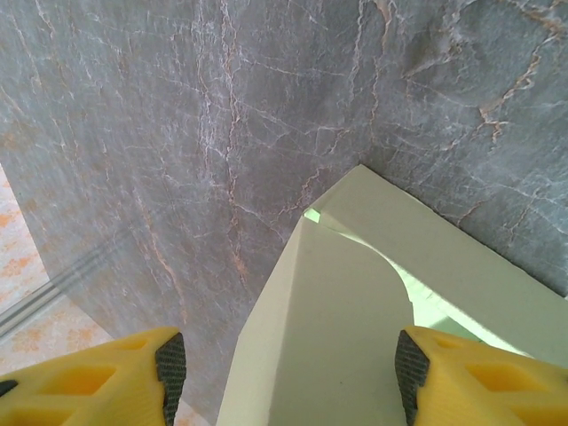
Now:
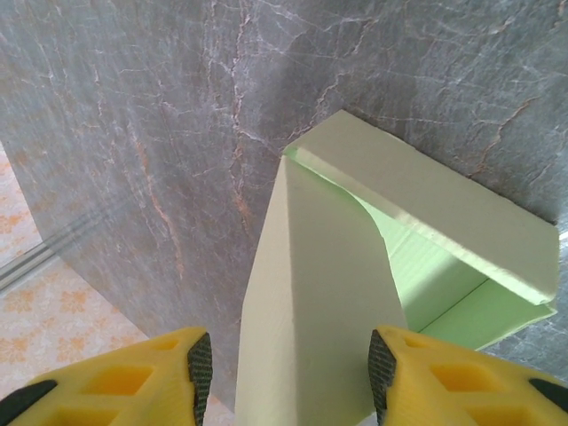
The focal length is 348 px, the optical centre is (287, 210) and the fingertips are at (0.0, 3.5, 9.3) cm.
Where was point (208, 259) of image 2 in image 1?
[210, 308]
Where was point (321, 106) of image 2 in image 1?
[306, 191]
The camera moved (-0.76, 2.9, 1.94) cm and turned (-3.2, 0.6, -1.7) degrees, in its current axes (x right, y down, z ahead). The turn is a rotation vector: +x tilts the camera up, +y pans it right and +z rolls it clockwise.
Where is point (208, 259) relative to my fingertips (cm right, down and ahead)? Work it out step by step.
Same point in image 1: (210, 308)
Lens distortion: small
Without the rotation = (210, 308) rotated by (3.2, -0.6, 1.7) degrees = (205, 285)
Parallax in y = 285 - 259 = 26 px
Pixels from centre = 285 - 210 = 75 px
Depth = (focal length * move down - pixels from centre * move ahead) / parallax = (348 * 2.9 - 75 * 1.94) / 26 = (1009.2 - 145.5) / 26 = 863.7 / 26 = 33.2 cm
Right of the camera = (x - centre x) * depth / focal length = (208 - 287) * 33.2 / 348 = -7.5 cm
Down from the camera = (y - centre y) * depth / focal length = (259 - 210) * 33.2 / 348 = 4.7 cm
Offset = (right, down, depth) - fingertips = (-7.5, 4.7, 33.2) - (0.0, 3.5, 9.3) = (-7.5, 1.2, 23.9) cm
Between the fingers? no
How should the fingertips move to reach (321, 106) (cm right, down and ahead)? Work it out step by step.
Same point in image 1: (306, 191)
Lens distortion: small
Without the rotation = (306, 191) rotated by (3.2, -0.6, 1.7) degrees = (303, 172)
Parallax in y = 172 - 106 = 66 px
Pixels from centre = 172 - 210 = -38 px
Depth = (focal length * move down - pixels from centre * move ahead) / parallax = (348 * 2.9 - (-38) * 1.94) / 66 = (1009.2 - (-73.72)) / 66 = 1082.92 / 66 = 16.4 cm
Right of the camera = (x - centre x) * depth / focal length = (321 - 287) * 16.4 / 348 = 1.6 cm
Down from the camera = (y - centre y) * depth / focal length = (106 - 210) * 16.4 / 348 = -4.9 cm
Offset = (right, down, depth) - fingertips = (1.6, -4.9, 16.4) - (0.0, 3.5, 9.3) = (1.6, -8.4, 7.1) cm
Between the fingers? no
